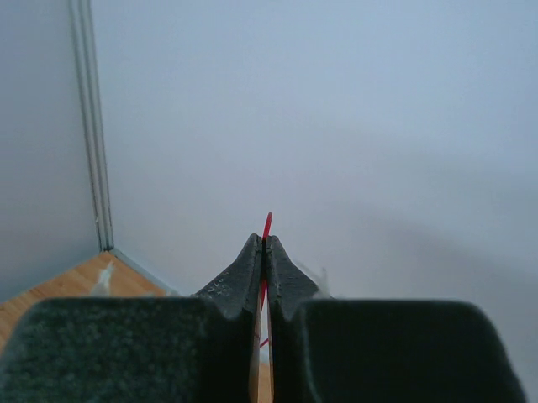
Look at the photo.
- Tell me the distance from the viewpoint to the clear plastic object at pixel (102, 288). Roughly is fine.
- 32 inches
